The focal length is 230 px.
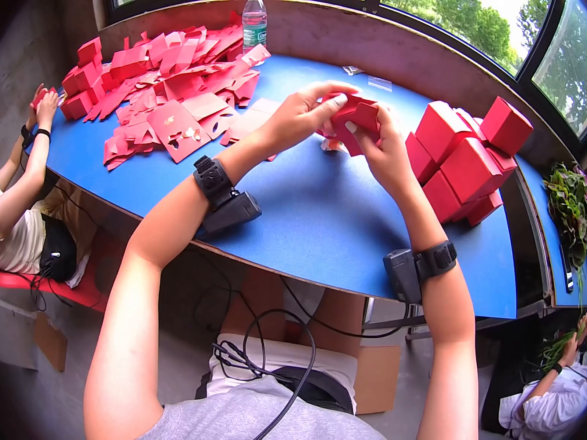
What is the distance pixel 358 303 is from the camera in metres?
0.553

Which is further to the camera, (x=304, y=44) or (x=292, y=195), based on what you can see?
(x=304, y=44)

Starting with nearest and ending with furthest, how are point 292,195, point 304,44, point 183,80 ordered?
point 292,195, point 183,80, point 304,44

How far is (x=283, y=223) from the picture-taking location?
309 mm

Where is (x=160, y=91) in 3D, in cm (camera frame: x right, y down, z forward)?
(-30.8, -28.7, 38.9)

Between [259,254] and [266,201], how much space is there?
79 mm

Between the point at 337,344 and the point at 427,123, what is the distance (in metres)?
0.494

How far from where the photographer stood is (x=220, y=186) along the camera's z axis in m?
0.252

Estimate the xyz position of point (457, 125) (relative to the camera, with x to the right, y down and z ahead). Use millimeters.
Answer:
(232, -131, 237)

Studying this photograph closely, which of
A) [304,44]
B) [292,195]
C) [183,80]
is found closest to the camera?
[292,195]

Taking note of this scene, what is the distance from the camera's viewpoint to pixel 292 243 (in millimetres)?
295

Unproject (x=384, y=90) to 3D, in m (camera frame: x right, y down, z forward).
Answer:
(0.244, -0.349, 0.503)

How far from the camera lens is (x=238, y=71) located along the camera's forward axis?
426 mm

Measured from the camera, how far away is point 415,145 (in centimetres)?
32.6

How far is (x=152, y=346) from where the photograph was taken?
0.612 feet

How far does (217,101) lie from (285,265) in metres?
0.343

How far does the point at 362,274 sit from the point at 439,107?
26.7cm

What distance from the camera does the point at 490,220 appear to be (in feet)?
1.111

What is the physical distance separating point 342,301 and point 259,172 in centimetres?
35.5

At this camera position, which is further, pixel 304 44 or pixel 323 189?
pixel 304 44

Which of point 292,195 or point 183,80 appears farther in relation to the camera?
point 183,80

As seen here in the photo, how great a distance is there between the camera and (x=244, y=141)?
247 mm

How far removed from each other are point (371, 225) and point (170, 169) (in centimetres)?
33.4
